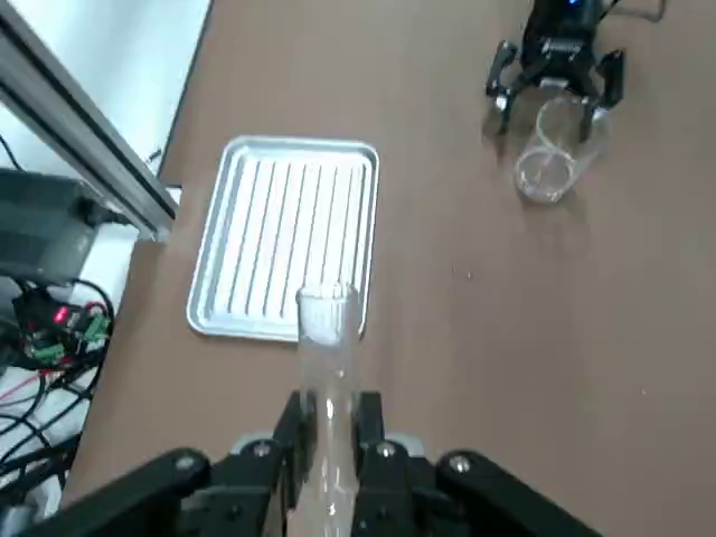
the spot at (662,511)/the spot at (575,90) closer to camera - The spot at (662,511).
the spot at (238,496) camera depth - 0.084 metres.
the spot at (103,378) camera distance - 0.467 metres.
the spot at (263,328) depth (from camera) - 0.476 metres.
